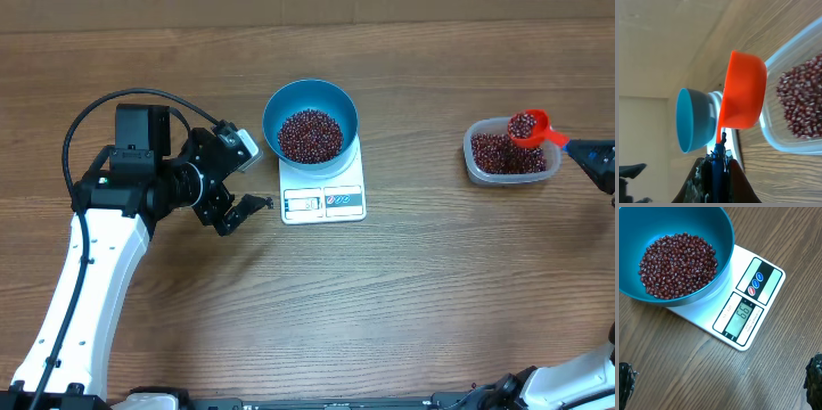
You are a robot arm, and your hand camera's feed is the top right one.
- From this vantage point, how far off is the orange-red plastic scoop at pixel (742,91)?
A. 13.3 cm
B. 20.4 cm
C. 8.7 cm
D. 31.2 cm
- A
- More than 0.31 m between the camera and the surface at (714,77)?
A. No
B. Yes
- B
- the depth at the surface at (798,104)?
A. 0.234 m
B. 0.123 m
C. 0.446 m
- A
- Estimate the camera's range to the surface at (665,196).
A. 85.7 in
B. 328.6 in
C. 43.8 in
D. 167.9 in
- C
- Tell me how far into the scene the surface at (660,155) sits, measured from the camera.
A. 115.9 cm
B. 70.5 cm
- A
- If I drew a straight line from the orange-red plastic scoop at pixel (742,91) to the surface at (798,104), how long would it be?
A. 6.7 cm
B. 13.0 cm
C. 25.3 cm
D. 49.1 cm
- B
